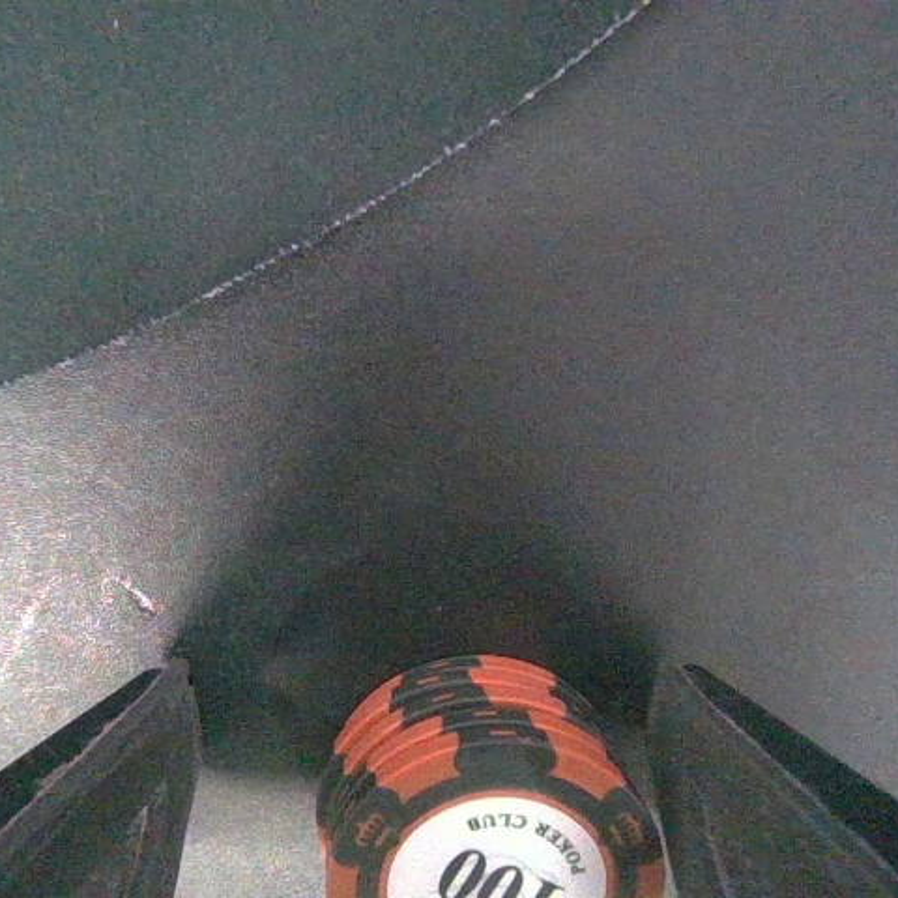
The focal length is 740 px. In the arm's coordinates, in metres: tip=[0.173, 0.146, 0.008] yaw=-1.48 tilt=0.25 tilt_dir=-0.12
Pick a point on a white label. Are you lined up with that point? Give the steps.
White label: at (500, 846)
Going straight down, the gripper lands at: (425, 706)
Error right in the picture ≈ 0.007 m
Error up in the picture ≈ -0.006 m
Picture right, in the arm's axes = (cos(yaw), sin(yaw)) = (cos(-1.48), sin(-1.48)) = (0.091, -0.996)
Picture up, in the arm's axes = (-sin(yaw), cos(yaw)) = (0.996, 0.091)
Move = error right · picture right + error up · picture up = 0.007 · (0.091, -0.996) + (-0.006) · (0.996, 0.091) = (-0.005, -0.008) m
Goal = tip + move = (0.173, 0.146) + (-0.005, -0.008) = (0.168, 0.138) m
Length of the move = √((-0.005)² + (-0.008)²) = 0.009 m
Lined up (within 0.02 m)? 0.009 < 0.02, so yes
